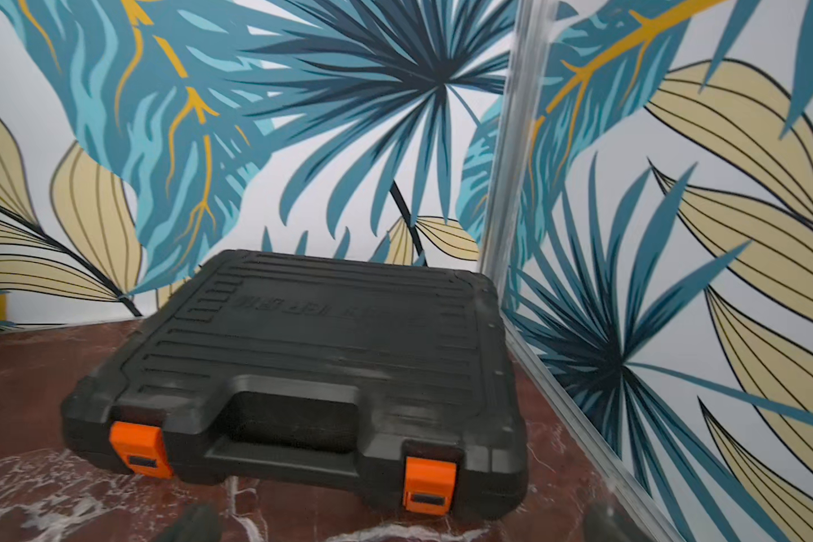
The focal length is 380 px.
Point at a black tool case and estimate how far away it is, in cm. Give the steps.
Pixel: (323, 348)
Edges: (119, 348), (518, 402)
Size in pixels = √((518 - 119)² + (402 - 348)²) = 403 px
True size ≈ 35.1 cm
Depth = focal length × true size / size in pixels = 380 × 35.1 / 403 = 33.1 cm
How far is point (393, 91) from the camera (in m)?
0.49
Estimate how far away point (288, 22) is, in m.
0.43
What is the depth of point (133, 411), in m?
0.29
